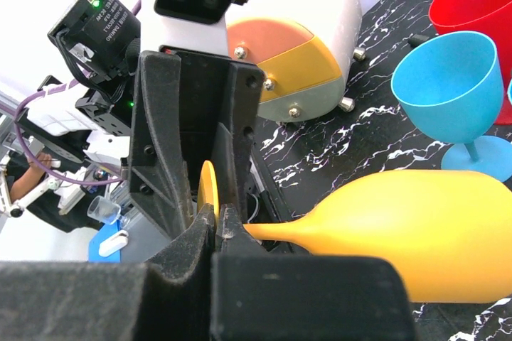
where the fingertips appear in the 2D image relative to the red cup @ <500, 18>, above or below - Below.
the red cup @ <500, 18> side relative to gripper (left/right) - Right.
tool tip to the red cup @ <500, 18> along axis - 190 millimeters.
